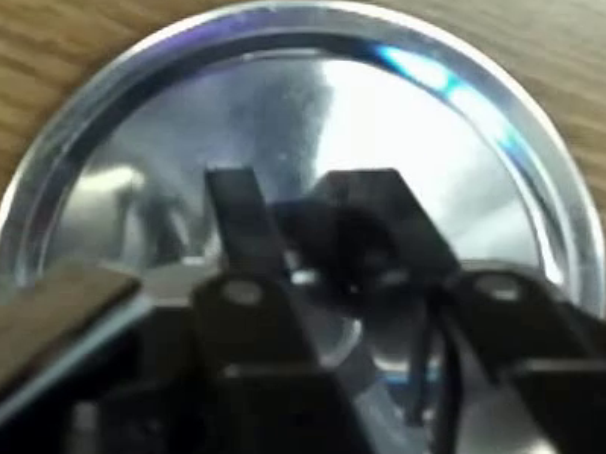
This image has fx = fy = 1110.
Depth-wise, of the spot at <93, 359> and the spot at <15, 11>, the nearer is the spot at <93, 359>.
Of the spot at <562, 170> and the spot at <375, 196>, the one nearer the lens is the spot at <375, 196>.
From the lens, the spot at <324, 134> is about 0.18m away.
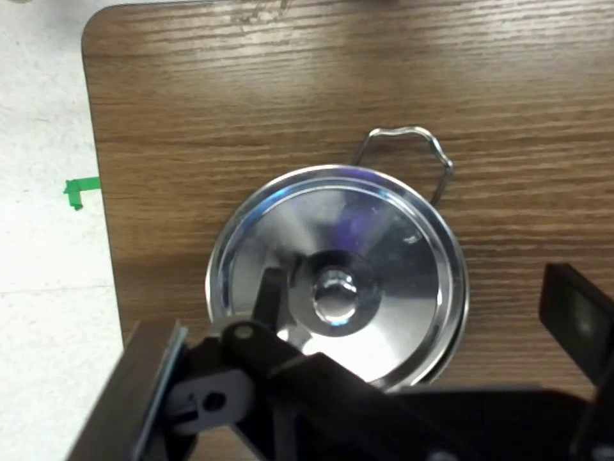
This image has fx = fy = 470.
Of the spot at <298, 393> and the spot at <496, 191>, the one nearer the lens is the spot at <298, 393>.
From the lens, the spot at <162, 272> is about 0.22m away.
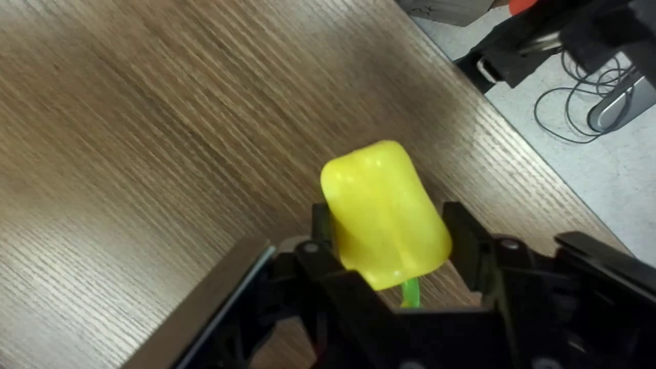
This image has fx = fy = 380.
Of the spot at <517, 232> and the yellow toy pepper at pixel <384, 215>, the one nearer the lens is the yellow toy pepper at pixel <384, 215>.
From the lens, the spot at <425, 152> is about 0.18m away.
